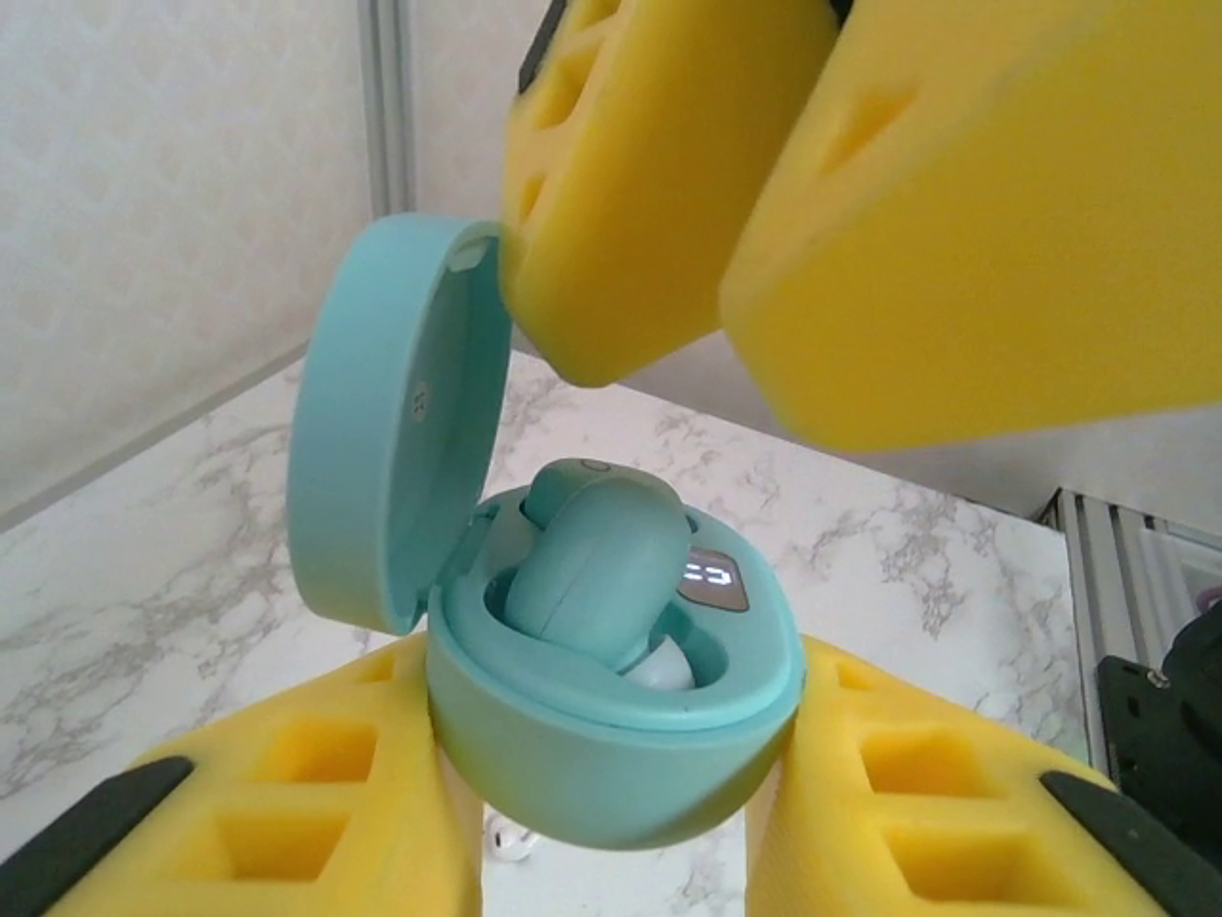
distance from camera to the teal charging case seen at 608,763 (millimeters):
65
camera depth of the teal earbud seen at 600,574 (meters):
0.08
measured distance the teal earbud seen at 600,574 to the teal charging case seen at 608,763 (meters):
0.02
